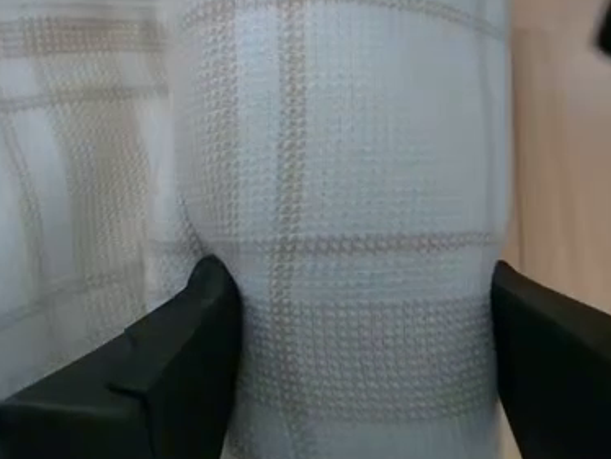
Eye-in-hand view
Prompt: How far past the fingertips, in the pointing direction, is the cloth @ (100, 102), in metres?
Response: 0.017 m.

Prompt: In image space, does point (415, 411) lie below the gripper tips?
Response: Yes.

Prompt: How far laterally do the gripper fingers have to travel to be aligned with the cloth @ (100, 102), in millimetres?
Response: Left by 55 mm.

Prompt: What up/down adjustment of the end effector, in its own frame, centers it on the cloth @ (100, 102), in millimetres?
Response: Up by 38 mm.

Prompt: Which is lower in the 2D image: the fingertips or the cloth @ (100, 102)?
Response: The fingertips.

